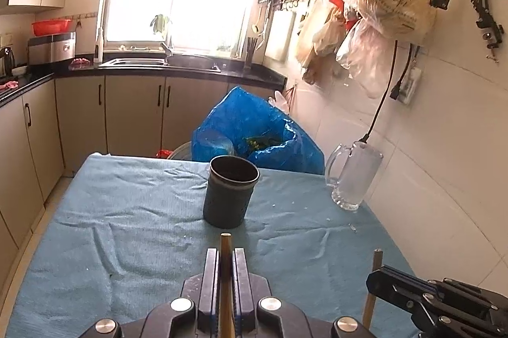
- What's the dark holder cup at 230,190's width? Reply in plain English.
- Approximately 72 millimeters.
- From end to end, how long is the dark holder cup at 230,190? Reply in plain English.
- That's around 126 millimeters.
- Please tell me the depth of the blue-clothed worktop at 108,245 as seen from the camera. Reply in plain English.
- It's about 336 millimeters away.
